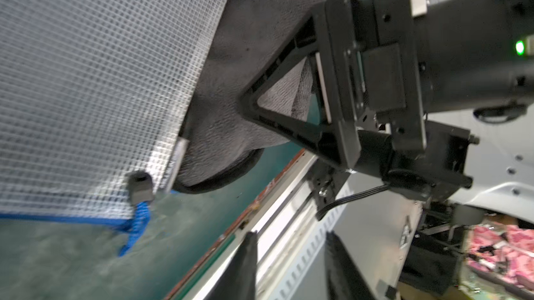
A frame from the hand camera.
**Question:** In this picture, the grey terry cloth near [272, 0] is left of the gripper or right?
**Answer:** Left

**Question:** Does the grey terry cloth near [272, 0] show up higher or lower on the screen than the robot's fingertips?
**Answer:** Higher

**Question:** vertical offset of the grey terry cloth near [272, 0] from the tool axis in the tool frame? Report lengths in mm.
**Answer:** Up 94 mm

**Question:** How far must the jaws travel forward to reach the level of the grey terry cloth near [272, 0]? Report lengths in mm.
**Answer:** Roughly 144 mm

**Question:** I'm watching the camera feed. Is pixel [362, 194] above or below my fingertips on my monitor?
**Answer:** Above

